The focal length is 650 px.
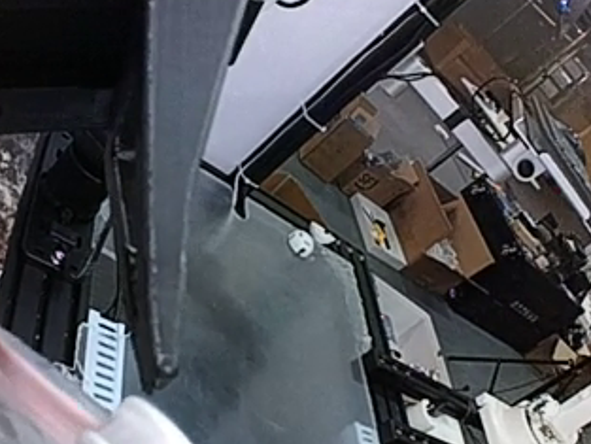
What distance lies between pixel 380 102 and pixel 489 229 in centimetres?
97.0

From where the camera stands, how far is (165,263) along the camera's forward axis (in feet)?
0.36

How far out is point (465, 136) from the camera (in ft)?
2.70

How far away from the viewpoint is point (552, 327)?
387.4 centimetres

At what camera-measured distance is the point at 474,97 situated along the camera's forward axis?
2.630 feet

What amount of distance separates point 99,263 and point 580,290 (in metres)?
3.94

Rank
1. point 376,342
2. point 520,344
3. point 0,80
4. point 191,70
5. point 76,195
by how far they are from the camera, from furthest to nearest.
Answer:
point 520,344
point 376,342
point 76,195
point 0,80
point 191,70

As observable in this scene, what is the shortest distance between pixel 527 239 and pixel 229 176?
10.381 ft

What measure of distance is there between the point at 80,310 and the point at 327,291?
0.44m

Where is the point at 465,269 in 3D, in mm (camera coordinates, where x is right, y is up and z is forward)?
(934, -251, 3475)

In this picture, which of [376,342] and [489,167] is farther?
[376,342]

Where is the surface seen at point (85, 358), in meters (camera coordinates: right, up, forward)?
(-0.178, -0.115, 0.524)

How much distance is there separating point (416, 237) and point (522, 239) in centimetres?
70.2

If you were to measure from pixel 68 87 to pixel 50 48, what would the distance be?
11mm

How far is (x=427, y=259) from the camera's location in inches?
133.66

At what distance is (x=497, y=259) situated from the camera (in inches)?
136.36

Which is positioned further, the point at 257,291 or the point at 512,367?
the point at 512,367

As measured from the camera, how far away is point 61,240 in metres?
0.57

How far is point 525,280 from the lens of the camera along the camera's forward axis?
3.58 m

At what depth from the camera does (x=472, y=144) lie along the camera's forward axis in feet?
2.71

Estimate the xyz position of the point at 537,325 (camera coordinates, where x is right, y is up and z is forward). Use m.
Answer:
(1.518, -0.629, 3.833)

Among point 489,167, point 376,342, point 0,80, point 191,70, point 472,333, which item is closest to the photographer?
point 191,70

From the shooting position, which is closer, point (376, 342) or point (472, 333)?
point (376, 342)
